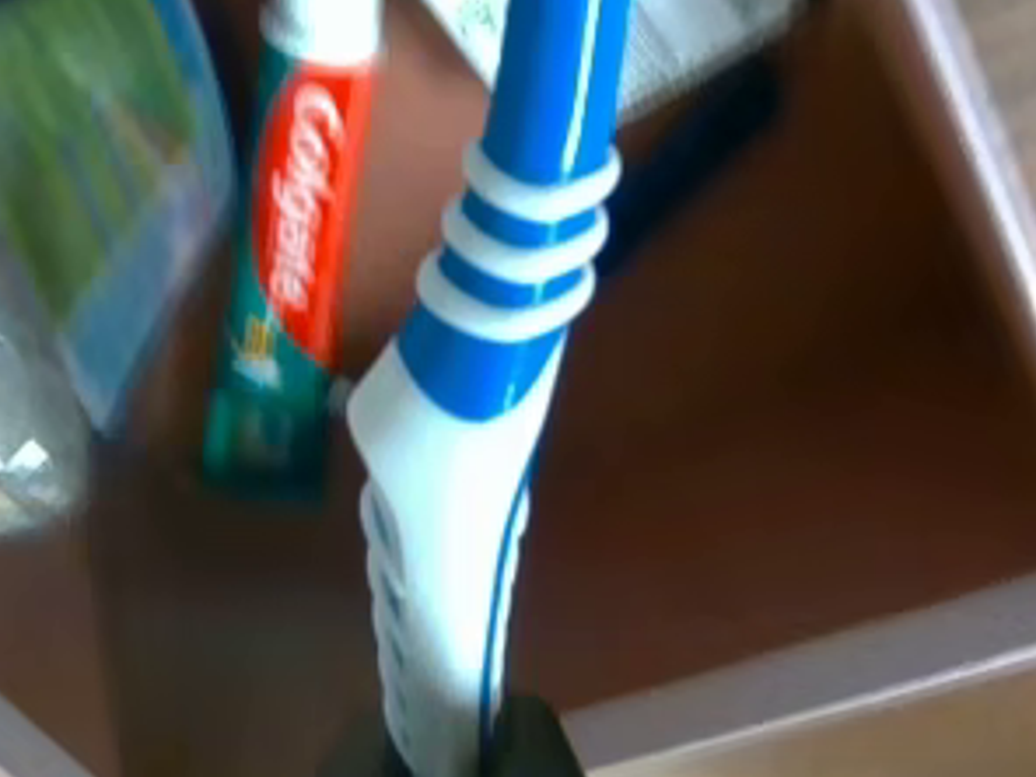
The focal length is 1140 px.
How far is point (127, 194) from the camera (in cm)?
16.9
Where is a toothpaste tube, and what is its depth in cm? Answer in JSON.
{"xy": [323, 19], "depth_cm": 19.5}
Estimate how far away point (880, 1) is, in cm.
20.1
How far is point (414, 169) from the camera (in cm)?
23.3
